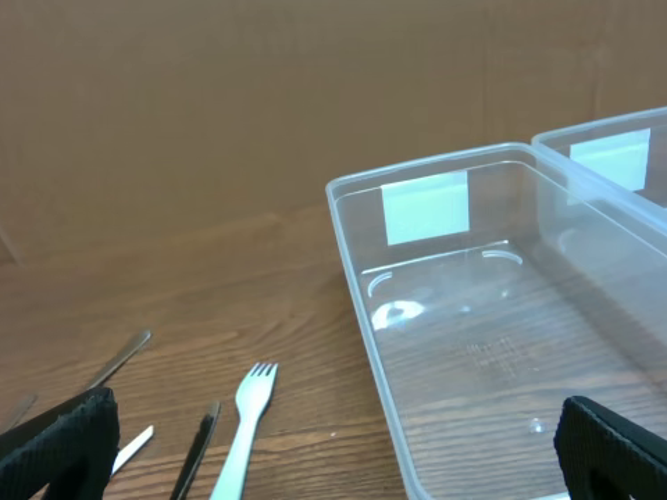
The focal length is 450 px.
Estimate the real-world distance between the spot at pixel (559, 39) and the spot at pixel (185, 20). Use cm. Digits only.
44.0
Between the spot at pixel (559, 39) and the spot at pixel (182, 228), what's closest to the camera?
spot at pixel (559, 39)
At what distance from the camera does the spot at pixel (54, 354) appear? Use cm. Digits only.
42.2
